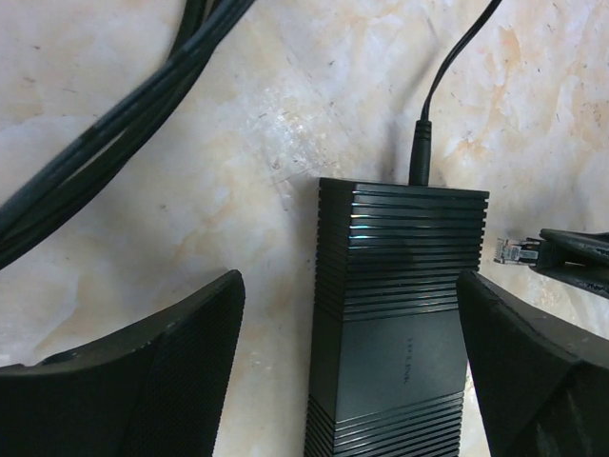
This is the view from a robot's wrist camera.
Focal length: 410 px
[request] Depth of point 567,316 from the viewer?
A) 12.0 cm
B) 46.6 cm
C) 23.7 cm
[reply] C)
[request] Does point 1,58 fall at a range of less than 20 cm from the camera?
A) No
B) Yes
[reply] B)
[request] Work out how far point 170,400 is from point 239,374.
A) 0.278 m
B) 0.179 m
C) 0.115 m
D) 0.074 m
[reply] D)
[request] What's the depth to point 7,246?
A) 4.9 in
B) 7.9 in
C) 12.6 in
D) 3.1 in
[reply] A)
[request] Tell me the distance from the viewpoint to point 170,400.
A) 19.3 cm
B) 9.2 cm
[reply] B)
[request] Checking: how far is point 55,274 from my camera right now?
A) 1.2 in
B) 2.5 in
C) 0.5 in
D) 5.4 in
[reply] D)
